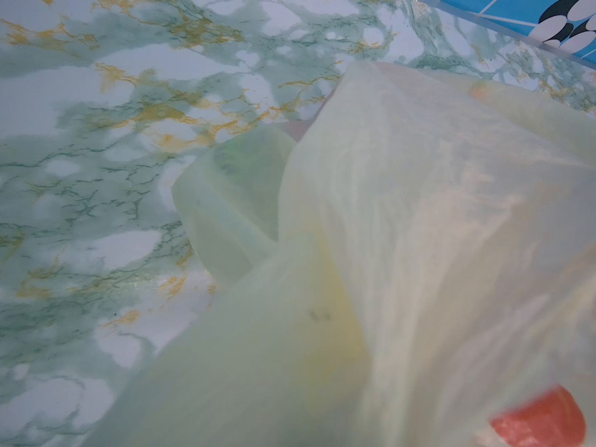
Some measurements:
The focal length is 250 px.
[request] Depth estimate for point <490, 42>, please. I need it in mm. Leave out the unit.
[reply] 337
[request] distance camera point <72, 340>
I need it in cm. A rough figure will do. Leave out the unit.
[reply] 19
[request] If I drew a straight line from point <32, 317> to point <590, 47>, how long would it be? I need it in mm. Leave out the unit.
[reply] 870
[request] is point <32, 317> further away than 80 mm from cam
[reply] Yes
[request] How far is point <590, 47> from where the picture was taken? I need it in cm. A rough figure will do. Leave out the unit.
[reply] 41
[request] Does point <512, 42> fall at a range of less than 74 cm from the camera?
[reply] Yes
